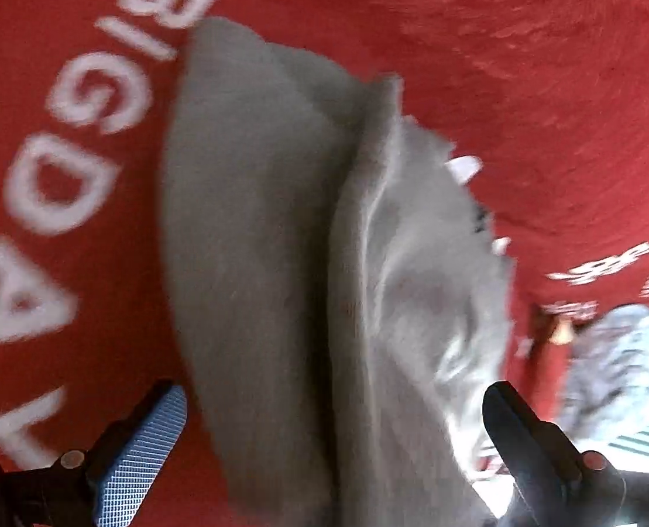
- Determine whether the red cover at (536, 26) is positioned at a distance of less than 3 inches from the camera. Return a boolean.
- false
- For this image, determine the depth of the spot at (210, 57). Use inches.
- 4.6 inches
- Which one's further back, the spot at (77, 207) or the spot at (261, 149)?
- the spot at (261, 149)
